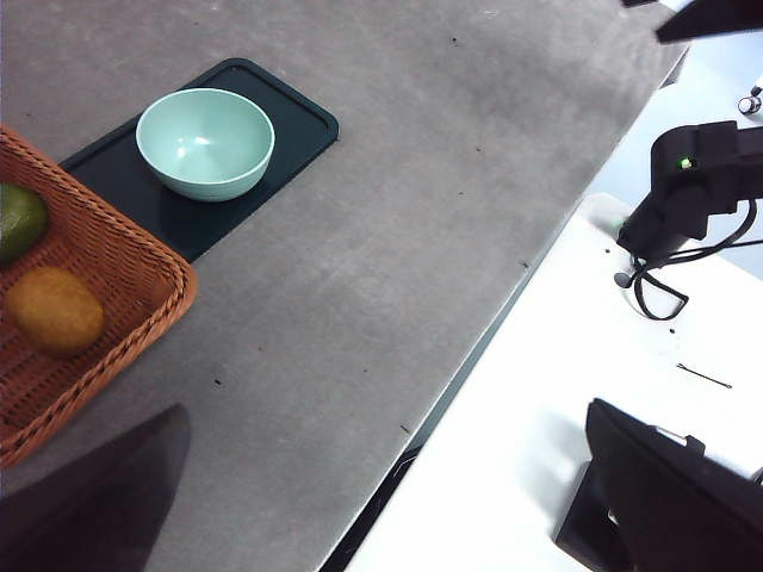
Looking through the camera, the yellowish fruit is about 392 mm away.
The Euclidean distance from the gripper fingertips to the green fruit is 429 mm.
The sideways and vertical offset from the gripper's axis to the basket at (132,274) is 212 mm to the left and 75 mm down.
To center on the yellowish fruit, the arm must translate left.
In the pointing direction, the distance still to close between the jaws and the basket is 315 mm.
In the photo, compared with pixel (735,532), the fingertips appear higher.
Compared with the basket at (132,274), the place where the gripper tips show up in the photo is lower.
